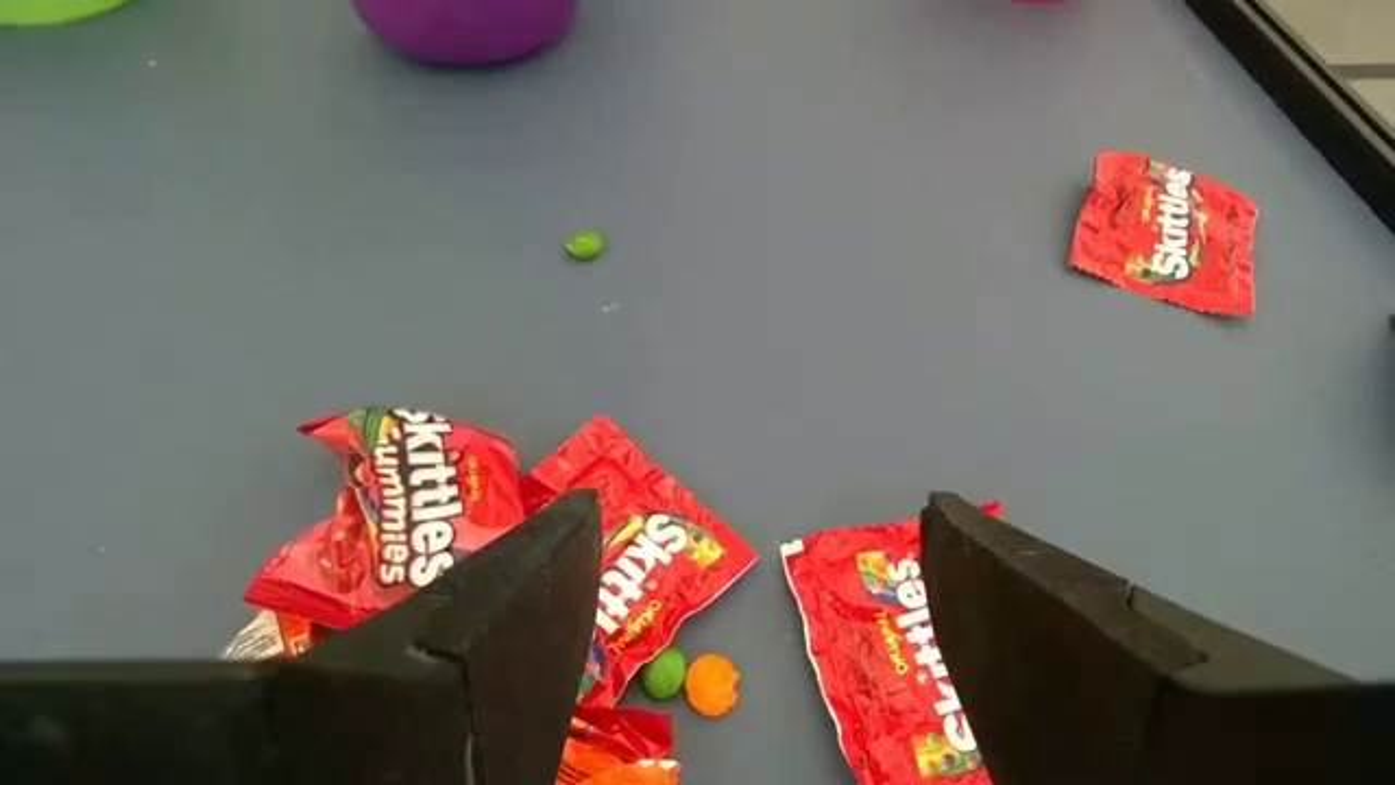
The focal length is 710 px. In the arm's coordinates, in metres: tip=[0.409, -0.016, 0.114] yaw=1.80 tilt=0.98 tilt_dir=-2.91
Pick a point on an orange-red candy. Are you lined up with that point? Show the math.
Orange-red candy: at (713, 674)
Spot straight below the gripper: (738, 691)
Error right in the image ~ -0.007 m
Error up in the image ~ 0.005 m
Image right, in the arm's axes = (cos(yaw), sin(yaw)) = (cos(1.80), sin(1.80)) = (-0.227, 0.974)
Image up, in the arm's axes = (-sin(yaw), cos(yaw)) = (-0.974, -0.227)
Move = error right * image right + error up * image up = -0.007 * (-0.227, 0.974) + 0.005 * (-0.974, -0.227) = (-0.003, -0.008) m
Goal = tip + move = (0.409, -0.016) + (-0.003, -0.008) = (0.406, -0.024) m
Length of the move = sqrt((-0.003)**2 + (-0.008)**2) = 0.009 m
Lined up (within 0.02 m)? 0.009 < 0.02, so yes
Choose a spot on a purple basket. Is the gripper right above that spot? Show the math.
Purple basket: at (443, 31)
Spot straight below the gripper: (738, 691)
Error right in the image ~ -0.133 m
Error up in the image ~ 0.281 m
Image right, in the arm's axes = (cos(yaw), sin(yaw)) = (cos(1.80), sin(1.80)) = (-0.227, 0.974)
Image up, in the arm's axes = (-sin(yaw), cos(yaw)) = (-0.974, -0.227)
Move = error right * image right + error up * image up = -0.133 * (-0.227, 0.974) + 0.281 * (-0.974, -0.227) = (-0.244, -0.193) m
Goal = tip + move = (0.409, -0.016) + (-0.244, -0.193) = (0.165, -0.209) m
Length of the move = sqrt((-0.244)**2 + (-0.193)**2) = 0.311 m
Lined up (within 0.02 m)? 0.311 >= 0.02, so no
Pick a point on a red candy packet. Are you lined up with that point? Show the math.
Red candy packet: at (1165, 227)
Spot straight below the gripper: (738, 691)
Error right in the image ~ 0.191 m
Error up in the image ~ 0.190 m
Image right, in the arm's axes = (cos(yaw), sin(yaw)) = (cos(1.80), sin(1.80)) = (-0.227, 0.974)
Image up, in the arm's axes = (-sin(yaw), cos(yaw)) = (-0.974, -0.227)
Move = error right * image right + error up * image up = 0.191 * (-0.227, 0.974) + 0.190 * (-0.974, -0.227) = (-0.228, 0.143) m
Goal = tip + move = (0.409, -0.016) + (-0.228, 0.143) = (0.181, 0.127) m
Length of the move = sqrt((-0.228)**2 + 0.143**2) = 0.269 m
Lined up (within 0.02 m)? 0.269 >= 0.02, so no
